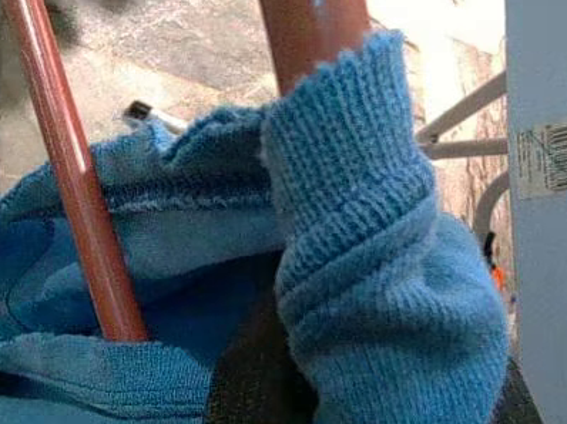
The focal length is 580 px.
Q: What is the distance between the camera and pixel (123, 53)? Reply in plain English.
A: Pixel (123, 53) is at a depth of 943 mm.
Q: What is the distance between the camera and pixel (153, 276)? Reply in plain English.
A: Pixel (153, 276) is at a depth of 111 mm.
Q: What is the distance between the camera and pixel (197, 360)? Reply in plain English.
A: Pixel (197, 360) is at a depth of 103 mm.
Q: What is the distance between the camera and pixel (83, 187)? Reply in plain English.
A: Pixel (83, 187) is at a depth of 110 mm.
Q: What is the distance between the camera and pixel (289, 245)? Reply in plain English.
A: Pixel (289, 245) is at a depth of 62 mm.
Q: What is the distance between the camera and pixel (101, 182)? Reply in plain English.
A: Pixel (101, 182) is at a depth of 111 mm.
